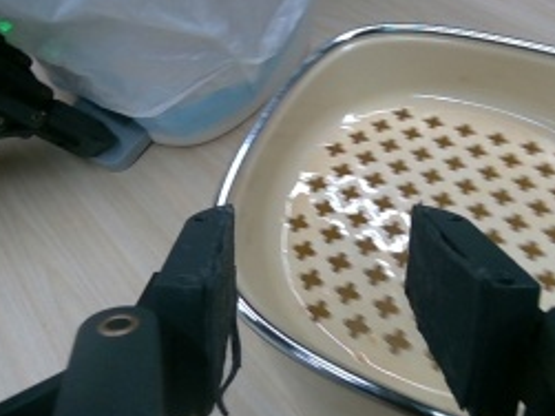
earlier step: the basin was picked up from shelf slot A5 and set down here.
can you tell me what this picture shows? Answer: a gripper's two dark jaws are over a light wood-look surface by a cream basin with a shiny rim, with a plastic-lined container behind.
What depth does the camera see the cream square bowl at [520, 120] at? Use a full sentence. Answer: From the viewpoint of this photo, the cream square bowl at [520, 120] is 190 millimeters away.
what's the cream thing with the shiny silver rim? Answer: it's a shallow basin or tray with a pattern of brown cross shapes on the bottom.
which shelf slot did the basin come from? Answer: slot A5
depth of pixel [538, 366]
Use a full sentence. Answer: The depth at pixel [538, 366] is 69 millimeters.
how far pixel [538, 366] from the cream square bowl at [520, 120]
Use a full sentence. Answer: distance from pixel [538, 366] to the cream square bowl at [520, 120] is roughly 146 millimeters
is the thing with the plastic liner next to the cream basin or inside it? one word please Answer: next
